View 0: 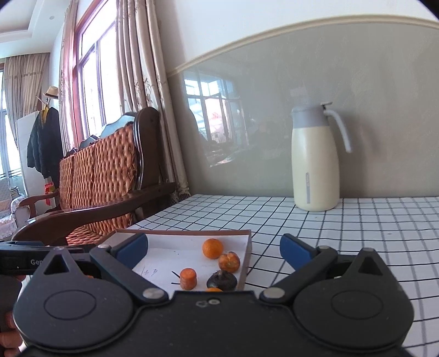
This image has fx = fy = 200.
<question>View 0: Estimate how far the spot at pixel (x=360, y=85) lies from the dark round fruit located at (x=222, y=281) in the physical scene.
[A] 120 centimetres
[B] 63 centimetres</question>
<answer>[B]</answer>
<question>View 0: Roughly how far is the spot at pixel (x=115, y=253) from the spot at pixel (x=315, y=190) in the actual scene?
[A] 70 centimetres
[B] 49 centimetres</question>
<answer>[B]</answer>
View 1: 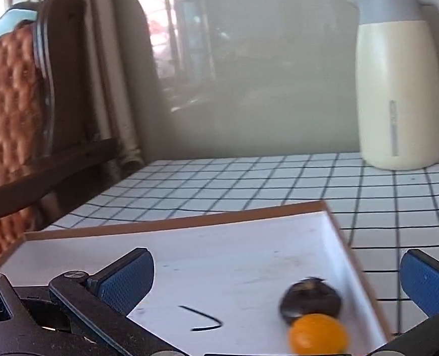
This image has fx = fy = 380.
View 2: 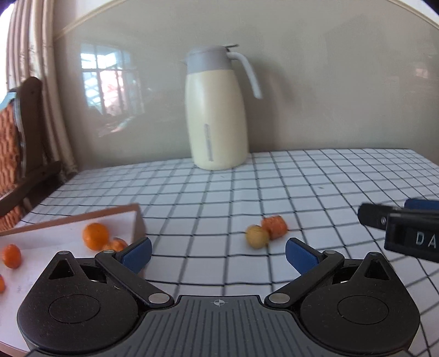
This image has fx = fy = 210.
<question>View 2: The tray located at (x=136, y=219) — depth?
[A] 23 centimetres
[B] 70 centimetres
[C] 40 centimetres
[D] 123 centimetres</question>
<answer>[A]</answer>
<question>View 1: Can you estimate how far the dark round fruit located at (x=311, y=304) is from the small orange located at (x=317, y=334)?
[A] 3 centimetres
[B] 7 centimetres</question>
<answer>[A]</answer>
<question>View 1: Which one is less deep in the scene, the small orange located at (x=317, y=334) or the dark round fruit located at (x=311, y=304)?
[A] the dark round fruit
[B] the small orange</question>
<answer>[B]</answer>
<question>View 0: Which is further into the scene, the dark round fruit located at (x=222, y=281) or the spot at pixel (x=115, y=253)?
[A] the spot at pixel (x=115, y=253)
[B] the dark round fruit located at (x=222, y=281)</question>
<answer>[B]</answer>
